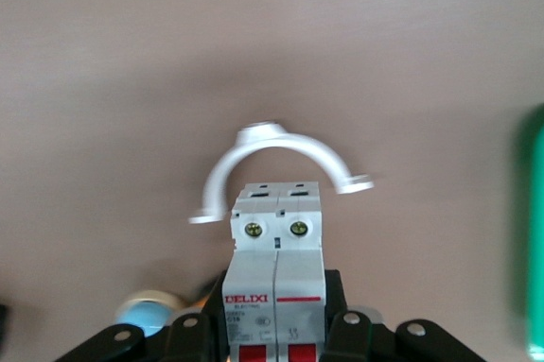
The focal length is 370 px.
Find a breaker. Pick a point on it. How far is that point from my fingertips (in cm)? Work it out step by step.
Where the fingertips would meet: at (279, 288), depth ≈ 16.4 cm
Breaker: at (273, 290), depth ≈ 12.6 cm
Ahead = object depth - fingertip depth = 12.6 - 16.4 = -3.8 cm
Right of the fingertips ≈ 0.0 cm
Down from the fingertips ≈ -1.3 cm
Distance = sqrt(ahead^2 + right^2 + down^2) = sqrt((-3.8)^2 + 0.0^2 + (-1.3)^2) = 4.0 cm
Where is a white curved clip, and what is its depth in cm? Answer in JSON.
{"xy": [260, 135], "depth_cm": 29.5}
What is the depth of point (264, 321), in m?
0.128
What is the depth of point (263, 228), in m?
0.143
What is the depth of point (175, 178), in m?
0.325
